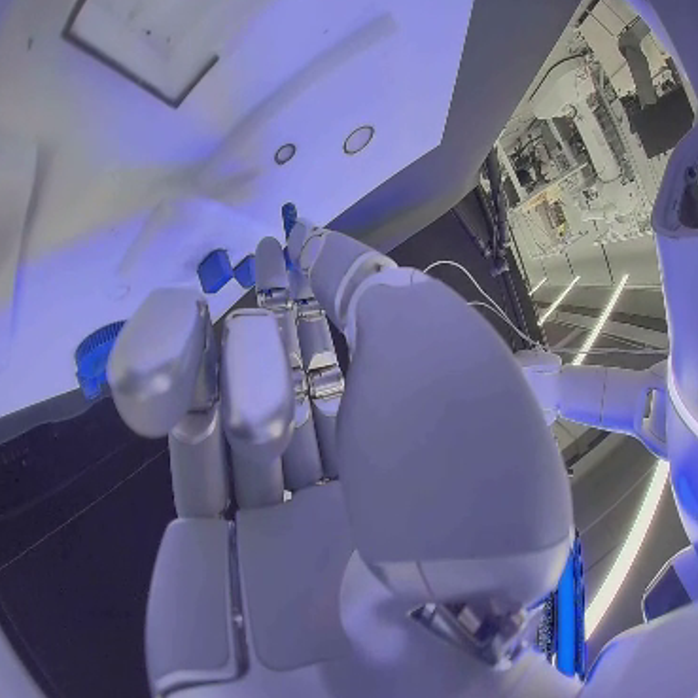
The distance between the lens and the spot at pixel x=167, y=207 is 102 mm.
The distance between the lens and the spot at pixel x=418, y=218 is 492 mm.
The distance between the lens and the spot at pixel x=210, y=150 is 91 mm.
